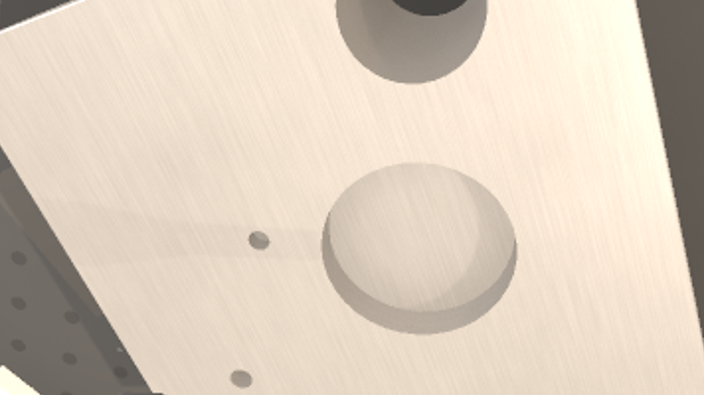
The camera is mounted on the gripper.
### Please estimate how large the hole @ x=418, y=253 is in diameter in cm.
About 5.4 cm.

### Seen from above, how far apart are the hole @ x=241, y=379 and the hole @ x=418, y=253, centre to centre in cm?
About 7.2 cm.

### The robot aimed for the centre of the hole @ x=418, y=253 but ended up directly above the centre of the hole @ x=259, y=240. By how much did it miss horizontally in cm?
About 4.5 cm.

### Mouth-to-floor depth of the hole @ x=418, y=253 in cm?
About 1.2 cm.

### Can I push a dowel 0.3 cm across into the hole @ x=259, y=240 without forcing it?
Yes.

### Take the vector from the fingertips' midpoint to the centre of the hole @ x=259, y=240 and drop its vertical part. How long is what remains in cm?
About 3.2 cm.

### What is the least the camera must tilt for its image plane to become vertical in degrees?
About 64 deg.

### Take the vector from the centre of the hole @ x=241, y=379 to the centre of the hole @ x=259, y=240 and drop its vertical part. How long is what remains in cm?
About 5.0 cm.

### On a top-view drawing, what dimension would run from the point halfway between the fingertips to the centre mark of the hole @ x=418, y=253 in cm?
About 1.3 cm.

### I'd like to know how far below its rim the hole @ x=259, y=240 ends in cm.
About 0.6 cm.

